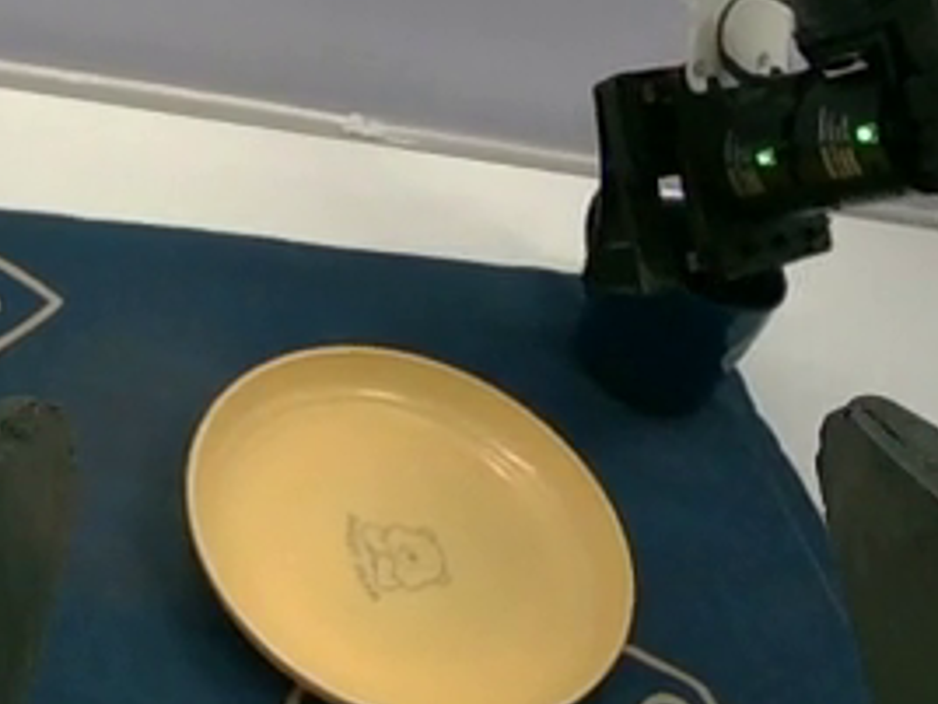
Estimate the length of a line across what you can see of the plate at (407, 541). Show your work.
Real size ≈ 19.9 cm
Edges: (196, 436), (621, 649)
Size in the image = √((621 − 196)² + (649 − 436)²) = 475 px
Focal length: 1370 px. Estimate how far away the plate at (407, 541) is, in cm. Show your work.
Distance from the camera = focal length × real size ÷ size in the image = 1370 × 19.9 ÷ 475 = 57.4 cm
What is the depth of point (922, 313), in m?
0.94
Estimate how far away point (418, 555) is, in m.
0.59
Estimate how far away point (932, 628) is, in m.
0.12
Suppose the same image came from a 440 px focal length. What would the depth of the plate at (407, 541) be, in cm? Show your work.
Distance from the camera = focal length × real size ÷ size in the image = 440 × 19.9 ÷ 475 = 18.4 cm
